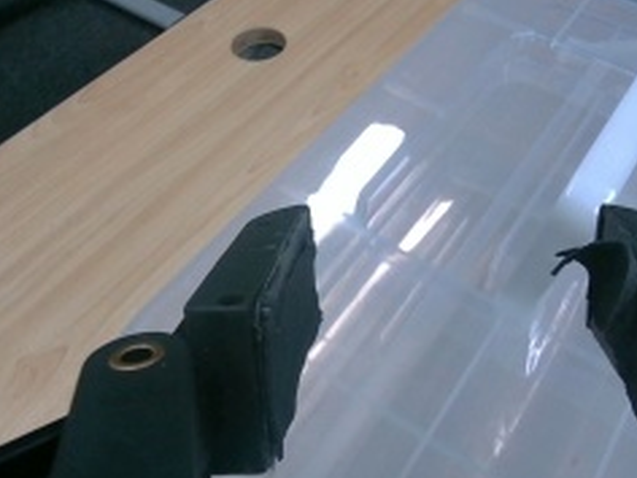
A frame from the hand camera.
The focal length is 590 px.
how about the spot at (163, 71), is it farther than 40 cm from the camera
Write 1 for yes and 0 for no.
1

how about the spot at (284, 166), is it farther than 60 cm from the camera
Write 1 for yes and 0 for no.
0

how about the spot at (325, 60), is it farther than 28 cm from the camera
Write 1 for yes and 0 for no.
1

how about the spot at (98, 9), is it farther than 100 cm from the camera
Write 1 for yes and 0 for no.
1

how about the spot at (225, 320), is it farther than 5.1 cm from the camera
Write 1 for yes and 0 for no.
1

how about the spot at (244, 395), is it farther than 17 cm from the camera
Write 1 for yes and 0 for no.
0

